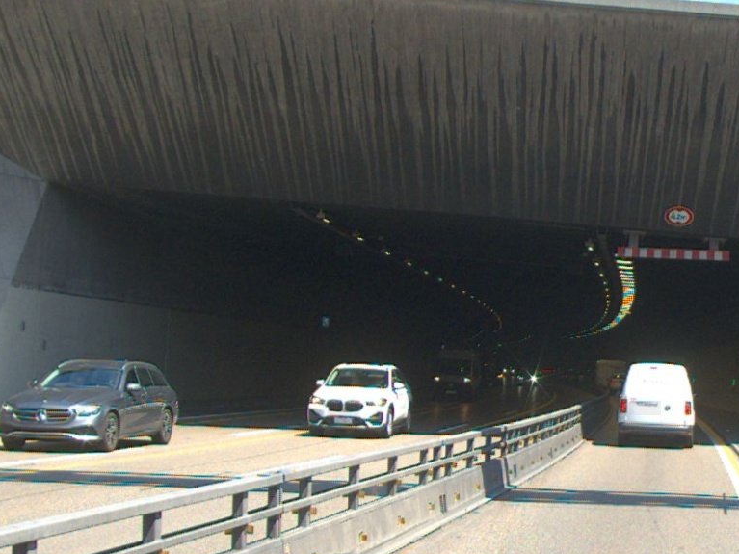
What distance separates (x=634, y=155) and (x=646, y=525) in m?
22.2

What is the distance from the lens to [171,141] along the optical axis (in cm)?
4032

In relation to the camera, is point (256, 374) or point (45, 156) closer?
point (45, 156)

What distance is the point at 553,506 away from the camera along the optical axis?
1921cm

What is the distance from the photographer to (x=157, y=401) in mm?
29682

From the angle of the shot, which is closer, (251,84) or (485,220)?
(251,84)

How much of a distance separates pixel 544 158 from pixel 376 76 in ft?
15.3

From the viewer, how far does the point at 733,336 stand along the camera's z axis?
7077 cm

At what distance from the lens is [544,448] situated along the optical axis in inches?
1048

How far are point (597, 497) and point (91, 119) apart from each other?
22.7 meters

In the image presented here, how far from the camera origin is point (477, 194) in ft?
131

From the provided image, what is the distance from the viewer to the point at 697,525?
16958mm

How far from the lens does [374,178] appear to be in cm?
4021

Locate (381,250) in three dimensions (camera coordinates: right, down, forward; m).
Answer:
(0.40, -0.85, 52.86)

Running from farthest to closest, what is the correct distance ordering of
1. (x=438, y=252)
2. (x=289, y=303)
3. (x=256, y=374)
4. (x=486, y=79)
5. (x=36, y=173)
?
1. (x=289, y=303)
2. (x=256, y=374)
3. (x=438, y=252)
4. (x=36, y=173)
5. (x=486, y=79)

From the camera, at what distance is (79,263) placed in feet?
147

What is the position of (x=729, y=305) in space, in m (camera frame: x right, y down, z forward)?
(16.19, 1.19, 68.92)

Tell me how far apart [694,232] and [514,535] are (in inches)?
1009

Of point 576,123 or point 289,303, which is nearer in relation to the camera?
point 576,123

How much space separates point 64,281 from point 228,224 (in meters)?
6.76

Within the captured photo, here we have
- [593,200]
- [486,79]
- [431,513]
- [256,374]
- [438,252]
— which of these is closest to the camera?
[431,513]

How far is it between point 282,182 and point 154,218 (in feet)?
28.0

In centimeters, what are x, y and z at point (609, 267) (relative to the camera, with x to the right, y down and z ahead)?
(753, -33, 4865)
